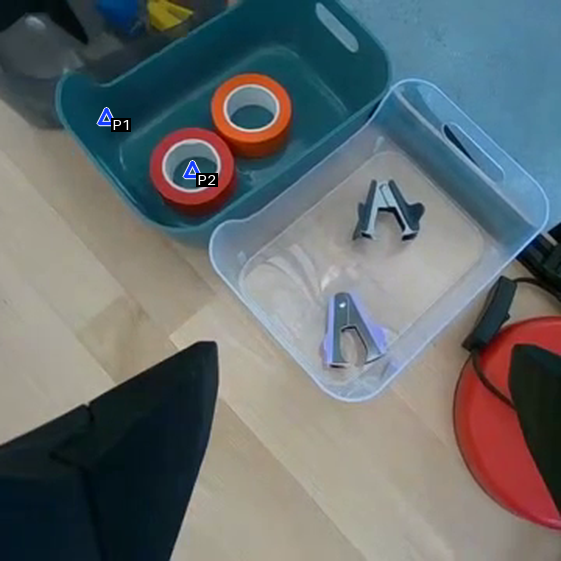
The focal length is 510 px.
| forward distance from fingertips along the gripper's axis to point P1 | 0.281m |
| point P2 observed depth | 0.391m |
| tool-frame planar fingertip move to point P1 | left: 0.164m / up: 0.038m |
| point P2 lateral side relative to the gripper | left |
